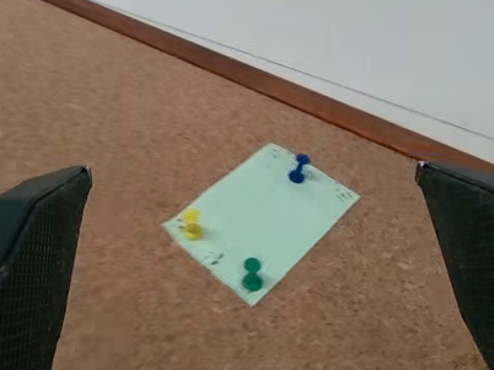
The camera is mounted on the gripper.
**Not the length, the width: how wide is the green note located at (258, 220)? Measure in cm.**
~5.0 cm.

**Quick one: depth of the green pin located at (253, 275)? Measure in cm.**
~18.2 cm.

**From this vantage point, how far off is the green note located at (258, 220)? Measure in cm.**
~20.3 cm.

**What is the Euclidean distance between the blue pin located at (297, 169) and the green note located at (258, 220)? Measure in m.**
~0.032 m.

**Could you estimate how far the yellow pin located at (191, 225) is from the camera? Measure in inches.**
~7.8 in.

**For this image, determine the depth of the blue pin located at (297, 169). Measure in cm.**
~21.9 cm.

